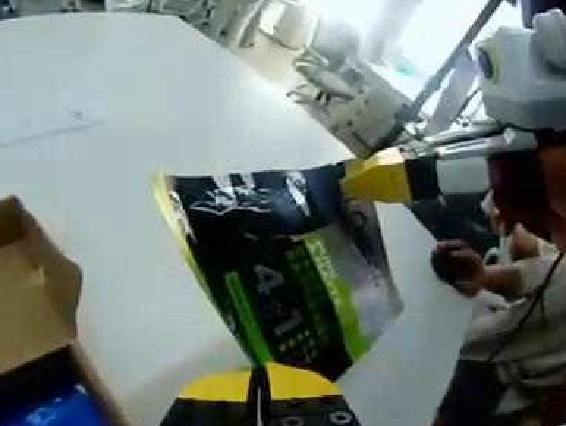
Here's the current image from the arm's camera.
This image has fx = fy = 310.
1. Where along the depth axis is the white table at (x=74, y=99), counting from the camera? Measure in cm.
36.6 cm
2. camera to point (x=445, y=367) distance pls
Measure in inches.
13.7 in
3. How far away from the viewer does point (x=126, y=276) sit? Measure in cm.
24.6 cm
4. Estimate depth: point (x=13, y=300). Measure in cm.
13.2 cm
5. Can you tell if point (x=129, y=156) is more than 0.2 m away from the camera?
yes
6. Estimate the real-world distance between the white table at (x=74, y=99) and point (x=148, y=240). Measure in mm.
283 mm
